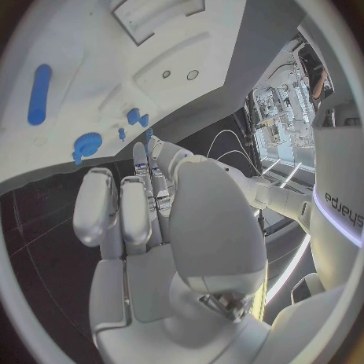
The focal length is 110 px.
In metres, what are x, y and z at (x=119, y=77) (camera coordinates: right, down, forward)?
(-0.076, -0.103, 0.092)

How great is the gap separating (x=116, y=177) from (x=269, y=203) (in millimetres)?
1138

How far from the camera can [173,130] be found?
17.54 inches

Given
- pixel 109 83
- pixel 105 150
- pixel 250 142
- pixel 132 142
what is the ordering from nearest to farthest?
pixel 109 83
pixel 105 150
pixel 132 142
pixel 250 142

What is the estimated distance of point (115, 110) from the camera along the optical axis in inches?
5.59

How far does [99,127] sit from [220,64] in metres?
0.243

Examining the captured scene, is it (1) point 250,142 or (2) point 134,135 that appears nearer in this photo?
(2) point 134,135

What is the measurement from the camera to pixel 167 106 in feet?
0.720

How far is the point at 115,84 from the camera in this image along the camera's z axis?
98 millimetres

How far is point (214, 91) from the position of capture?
9.20 inches

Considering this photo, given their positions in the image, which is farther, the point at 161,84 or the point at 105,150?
the point at 105,150

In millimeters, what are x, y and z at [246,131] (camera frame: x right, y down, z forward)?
(448, -278, 626)

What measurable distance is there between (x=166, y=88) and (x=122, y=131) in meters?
0.114

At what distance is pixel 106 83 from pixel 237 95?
0.414 m

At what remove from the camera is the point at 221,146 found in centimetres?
67.7

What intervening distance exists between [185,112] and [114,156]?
0.294m

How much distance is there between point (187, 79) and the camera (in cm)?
15.1

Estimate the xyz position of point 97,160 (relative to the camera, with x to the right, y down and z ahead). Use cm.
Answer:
(-28.5, -5.6, 29.1)

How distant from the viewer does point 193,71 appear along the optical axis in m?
0.138

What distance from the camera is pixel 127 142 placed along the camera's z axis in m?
0.304

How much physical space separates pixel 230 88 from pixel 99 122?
0.333 metres

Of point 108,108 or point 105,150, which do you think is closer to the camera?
point 108,108

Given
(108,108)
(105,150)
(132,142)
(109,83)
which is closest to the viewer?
(109,83)
